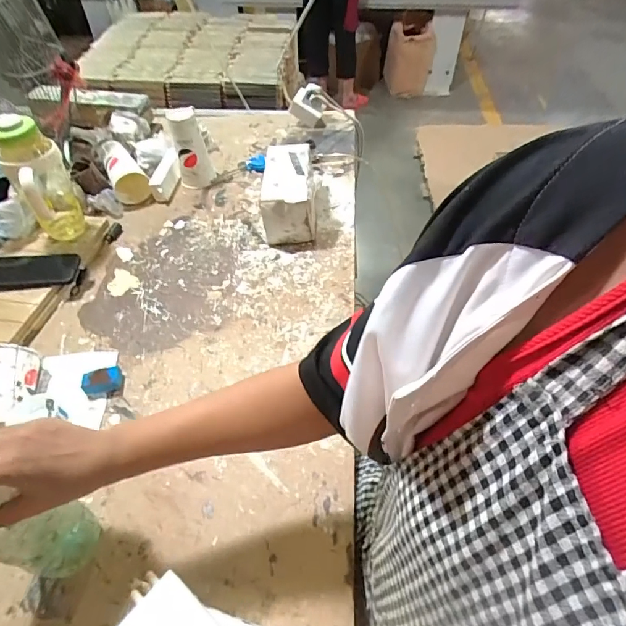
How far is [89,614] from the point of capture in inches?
19.58

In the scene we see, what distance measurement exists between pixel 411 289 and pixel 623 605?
177mm

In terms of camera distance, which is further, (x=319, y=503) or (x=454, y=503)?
(x=319, y=503)

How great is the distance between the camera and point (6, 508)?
402mm

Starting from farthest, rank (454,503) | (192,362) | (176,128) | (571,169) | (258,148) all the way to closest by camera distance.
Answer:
(258,148)
(176,128)
(192,362)
(454,503)
(571,169)

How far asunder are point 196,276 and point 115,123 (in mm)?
652

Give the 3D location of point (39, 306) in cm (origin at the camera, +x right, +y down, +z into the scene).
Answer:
(-51.3, -1.2, 80.8)

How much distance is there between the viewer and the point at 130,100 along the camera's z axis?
1.33 m

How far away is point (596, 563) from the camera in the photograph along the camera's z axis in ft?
0.57

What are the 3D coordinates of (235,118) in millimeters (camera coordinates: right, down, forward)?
(-247, -621, 1372)

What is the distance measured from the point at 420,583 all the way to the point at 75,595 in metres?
0.45

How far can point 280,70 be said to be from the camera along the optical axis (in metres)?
2.15

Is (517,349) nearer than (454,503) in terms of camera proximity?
Yes

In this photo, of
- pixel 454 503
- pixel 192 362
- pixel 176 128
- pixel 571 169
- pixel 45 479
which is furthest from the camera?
pixel 176 128

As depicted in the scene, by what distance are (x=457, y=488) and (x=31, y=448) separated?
0.37m

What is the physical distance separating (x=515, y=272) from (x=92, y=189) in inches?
42.66

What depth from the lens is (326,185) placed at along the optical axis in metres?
1.09

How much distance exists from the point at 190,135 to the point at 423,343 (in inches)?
37.01

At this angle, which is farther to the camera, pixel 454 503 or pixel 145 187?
pixel 145 187

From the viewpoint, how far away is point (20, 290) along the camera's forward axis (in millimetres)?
833

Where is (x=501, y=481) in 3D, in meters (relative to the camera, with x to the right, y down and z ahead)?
(0.095, 0.085, 0.217)

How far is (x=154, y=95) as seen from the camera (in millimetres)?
1999

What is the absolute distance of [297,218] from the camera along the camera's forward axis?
87.2 cm
